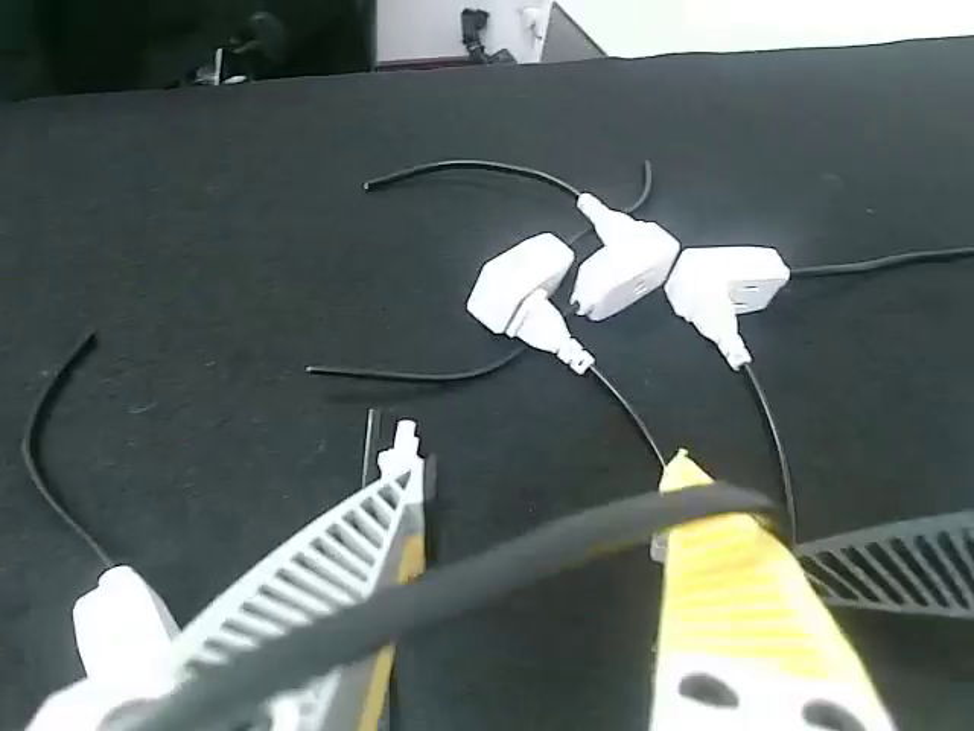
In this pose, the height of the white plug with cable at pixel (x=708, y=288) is 2.6 cm.
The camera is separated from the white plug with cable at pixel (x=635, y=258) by 31.0 cm.
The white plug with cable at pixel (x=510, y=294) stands 3.3 cm high.
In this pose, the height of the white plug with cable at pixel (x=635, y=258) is 2.7 cm.
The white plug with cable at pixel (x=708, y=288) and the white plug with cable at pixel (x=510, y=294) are 9.3 cm apart.
